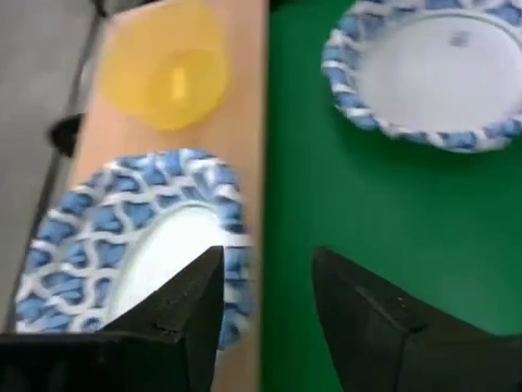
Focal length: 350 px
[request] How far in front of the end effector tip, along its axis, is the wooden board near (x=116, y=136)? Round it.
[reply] Roughly 25 centimetres ahead of the tips.
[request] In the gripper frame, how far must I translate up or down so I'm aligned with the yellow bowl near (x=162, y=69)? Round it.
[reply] I'd say 6 centimetres up.
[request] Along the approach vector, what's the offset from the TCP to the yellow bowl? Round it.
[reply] Approximately 28 centimetres.
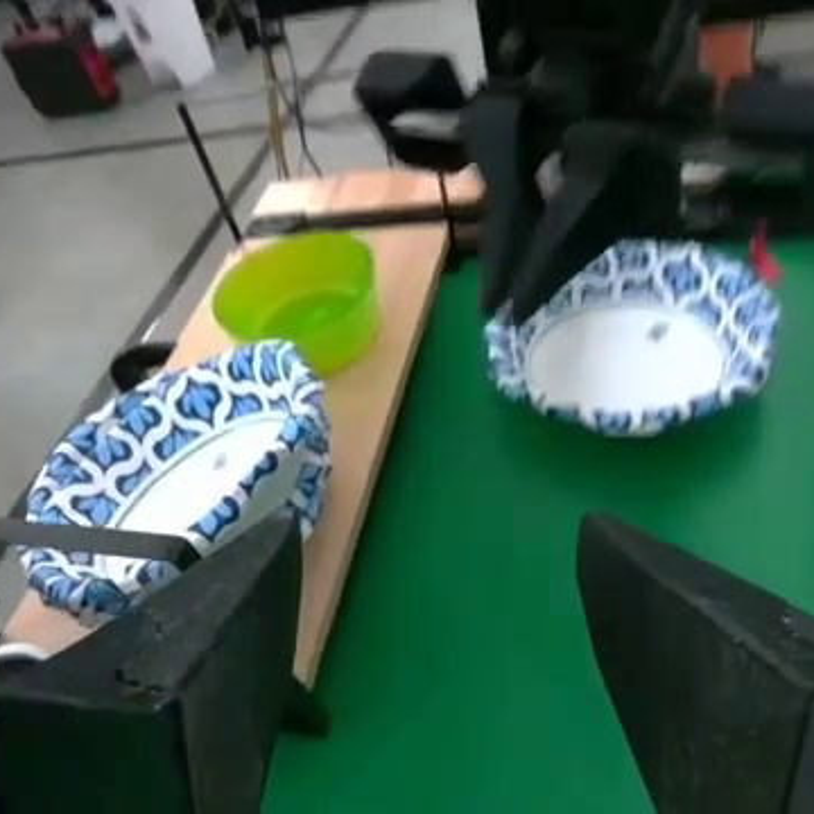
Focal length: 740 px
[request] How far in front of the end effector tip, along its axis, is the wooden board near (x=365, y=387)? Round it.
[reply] Roughly 38 centimetres ahead of the tips.
